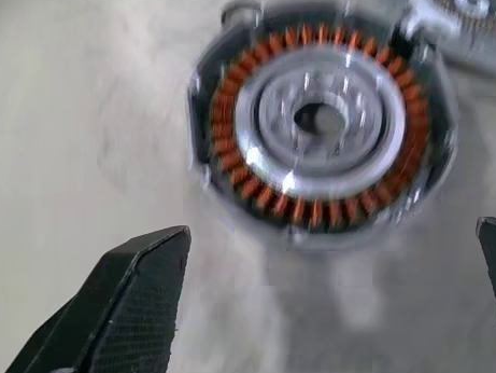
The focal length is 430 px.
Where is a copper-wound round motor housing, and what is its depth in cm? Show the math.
Position in the image: (323, 110)
Edges: (189, 123), (455, 123)
Size in the image = 455 - 189 = 266 px
True size ≈ 9.3 cm
Distance from the camera = focal length × true size / size in the image = 430 × 9.3 / 266 = 15.0 cm
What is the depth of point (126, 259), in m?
0.075
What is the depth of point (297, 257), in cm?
16.1
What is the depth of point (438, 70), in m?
0.157
